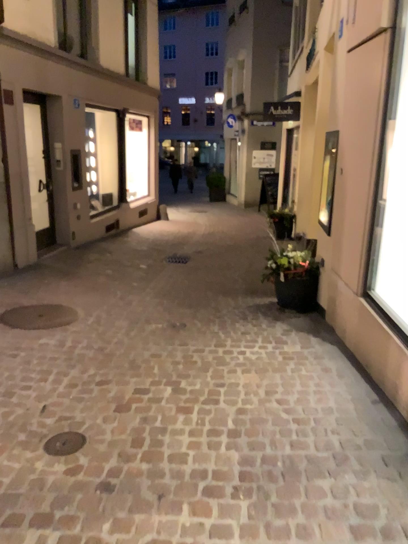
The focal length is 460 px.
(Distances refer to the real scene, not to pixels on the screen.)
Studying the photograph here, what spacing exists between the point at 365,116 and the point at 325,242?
1292 mm

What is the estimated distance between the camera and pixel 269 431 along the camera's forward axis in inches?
91.0

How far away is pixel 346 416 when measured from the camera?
2.41m

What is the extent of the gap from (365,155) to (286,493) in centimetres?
237

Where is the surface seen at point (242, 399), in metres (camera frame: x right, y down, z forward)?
(0.23, 0.78, 2.65)

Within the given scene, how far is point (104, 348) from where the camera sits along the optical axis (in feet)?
11.3

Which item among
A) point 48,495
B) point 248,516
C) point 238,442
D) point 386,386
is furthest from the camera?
point 386,386

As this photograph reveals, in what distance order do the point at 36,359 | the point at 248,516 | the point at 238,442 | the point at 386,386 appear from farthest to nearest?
the point at 36,359 → the point at 386,386 → the point at 238,442 → the point at 248,516

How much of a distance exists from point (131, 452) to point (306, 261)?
2.67 metres

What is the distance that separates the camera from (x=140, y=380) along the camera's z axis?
9.61 ft

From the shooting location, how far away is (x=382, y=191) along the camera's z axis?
2.92m

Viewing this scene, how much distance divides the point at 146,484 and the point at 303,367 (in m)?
1.45

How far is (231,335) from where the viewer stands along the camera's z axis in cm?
371

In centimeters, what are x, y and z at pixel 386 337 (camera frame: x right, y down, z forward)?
(107, 42, 265)

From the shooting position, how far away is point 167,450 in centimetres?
219

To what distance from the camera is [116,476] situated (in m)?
2.02

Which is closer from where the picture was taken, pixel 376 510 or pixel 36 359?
pixel 376 510

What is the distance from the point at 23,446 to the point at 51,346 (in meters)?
1.30

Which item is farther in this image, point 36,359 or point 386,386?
point 36,359

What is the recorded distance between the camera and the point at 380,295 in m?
3.22

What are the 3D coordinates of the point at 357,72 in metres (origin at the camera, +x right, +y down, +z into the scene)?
(1.13, -1.42, 3.34)

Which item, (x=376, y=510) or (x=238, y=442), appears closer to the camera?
(x=376, y=510)

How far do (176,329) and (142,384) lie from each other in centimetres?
104
